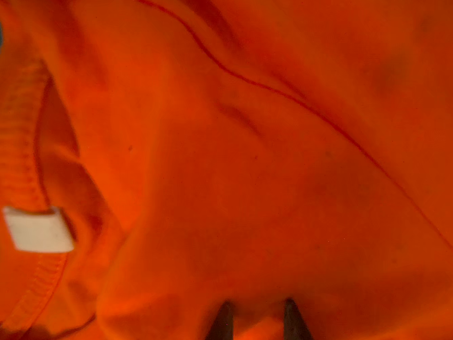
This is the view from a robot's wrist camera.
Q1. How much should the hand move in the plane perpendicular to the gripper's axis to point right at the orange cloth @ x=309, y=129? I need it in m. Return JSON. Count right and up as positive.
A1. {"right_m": 0.020, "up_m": 0.063}

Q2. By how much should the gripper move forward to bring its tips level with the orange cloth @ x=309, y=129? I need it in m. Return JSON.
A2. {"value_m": 0.018}

